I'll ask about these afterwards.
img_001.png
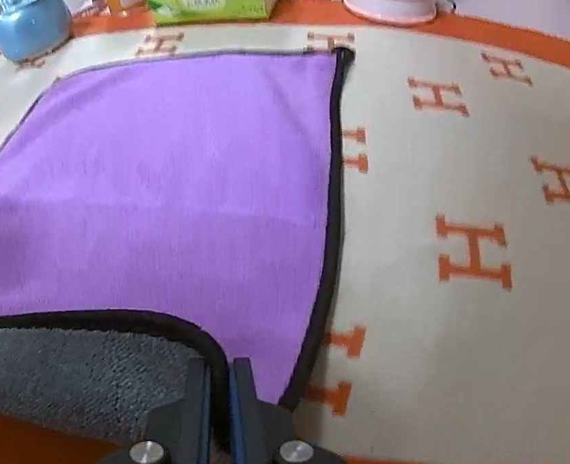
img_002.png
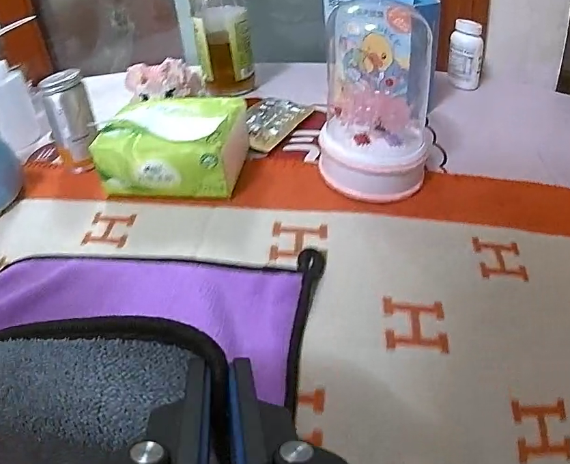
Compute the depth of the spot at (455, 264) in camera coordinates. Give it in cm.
32.2
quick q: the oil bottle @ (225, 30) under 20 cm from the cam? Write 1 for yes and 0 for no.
0
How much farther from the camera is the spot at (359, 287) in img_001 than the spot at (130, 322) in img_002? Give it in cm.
9.1
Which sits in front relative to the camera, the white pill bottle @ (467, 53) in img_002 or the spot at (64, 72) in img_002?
spot at (64, 72) in img_002
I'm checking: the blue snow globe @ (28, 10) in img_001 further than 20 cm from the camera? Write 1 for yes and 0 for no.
1
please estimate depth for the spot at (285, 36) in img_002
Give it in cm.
66.7
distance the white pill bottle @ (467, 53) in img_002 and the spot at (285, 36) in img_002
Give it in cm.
30.6
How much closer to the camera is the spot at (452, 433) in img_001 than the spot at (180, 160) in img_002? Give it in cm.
18.4
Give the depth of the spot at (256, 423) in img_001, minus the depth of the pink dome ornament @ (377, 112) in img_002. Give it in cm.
-26.2
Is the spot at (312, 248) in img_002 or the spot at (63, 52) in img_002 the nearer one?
spot at (312, 248) in img_002
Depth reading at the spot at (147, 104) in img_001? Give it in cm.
31.4
